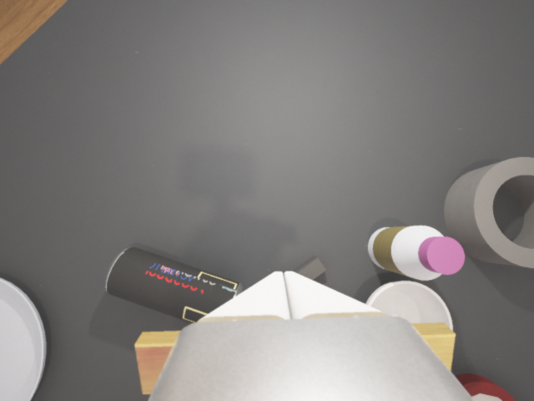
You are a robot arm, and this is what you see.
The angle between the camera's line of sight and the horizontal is 83 deg.
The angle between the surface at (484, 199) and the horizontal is 0 deg.
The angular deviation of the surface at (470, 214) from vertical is 1 deg.
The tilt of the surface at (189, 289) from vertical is 67 deg.
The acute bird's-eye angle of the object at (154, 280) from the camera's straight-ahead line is 67 deg.
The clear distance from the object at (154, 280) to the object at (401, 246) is 15.0 cm.
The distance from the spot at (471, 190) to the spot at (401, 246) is 11.5 cm.
